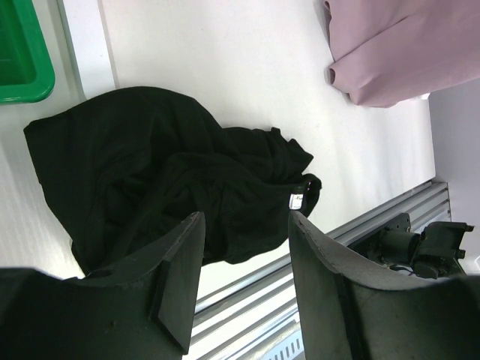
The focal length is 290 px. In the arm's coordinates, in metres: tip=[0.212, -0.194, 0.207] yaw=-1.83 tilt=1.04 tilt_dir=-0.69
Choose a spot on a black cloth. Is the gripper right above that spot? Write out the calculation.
Black cloth: pixel (136, 159)
Going straight down, the gripper lands at: (158, 205)
Error right in the picture ≈ -0.019 m
Error up in the picture ≈ 0.040 m
Picture right, in the arm's axes = (cos(yaw), sin(yaw)) = (cos(-1.83), sin(-1.83)) = (-0.256, -0.967)
Picture up, in the arm's axes = (-sin(yaw), cos(yaw)) = (0.967, -0.256)
Move = error right × picture right + error up × picture up = -0.019 × (-0.256, -0.967) + 0.040 × (0.967, -0.256) = (0.044, 0.008) m
Goal = tip + move = (0.212, -0.194) + (0.044, 0.008) = (0.256, -0.186) m
Length of the move = √(0.044² + 0.008²) = 0.045 m
Lined up (within 0.02 m)? 0.045 ≥ 0.02, so no
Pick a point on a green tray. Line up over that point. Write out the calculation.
Green tray: pixel (19, 64)
Going straight down, the gripper lands at: (158, 205)
Error right in the picture ≈ -0.105 m
Error up in the picture ≈ 0.119 m
Picture right, in the arm's axes = (cos(yaw), sin(yaw)) = (cos(-1.83), sin(-1.83)) = (-0.256, -0.967)
Picture up, in the arm's axes = (-sin(yaw), cos(yaw)) = (0.967, -0.256)
Move = error right × picture right + error up × picture up = -0.105 × (-0.256, -0.967) + 0.119 × (0.967, -0.256) = (0.142, 0.071) m
Goal = tip + move = (0.212, -0.194) + (0.142, 0.071) = (0.354, -0.123) m
Length of the move = √(0.142² + 0.071²) = 0.159 m
Already lined up (within 0.02 m)? 0.159 ≥ 0.02, so no
